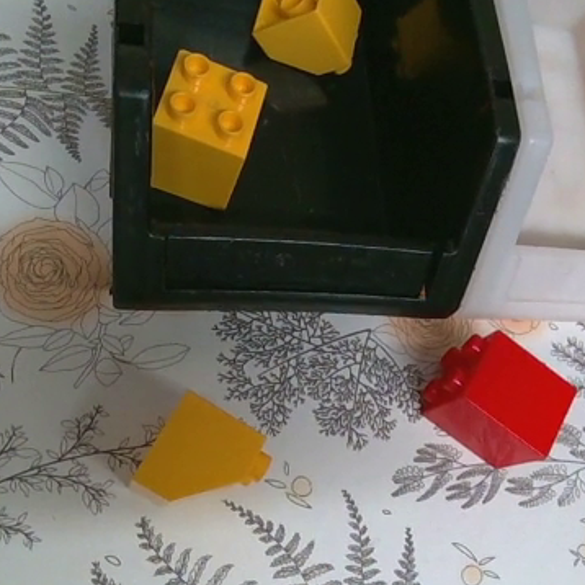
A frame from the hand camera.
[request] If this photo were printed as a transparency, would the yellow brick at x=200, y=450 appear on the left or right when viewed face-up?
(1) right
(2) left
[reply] 2
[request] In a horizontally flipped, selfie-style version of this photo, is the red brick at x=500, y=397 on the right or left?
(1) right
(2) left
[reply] 2
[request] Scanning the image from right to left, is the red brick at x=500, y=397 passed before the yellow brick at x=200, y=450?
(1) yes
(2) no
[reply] 1
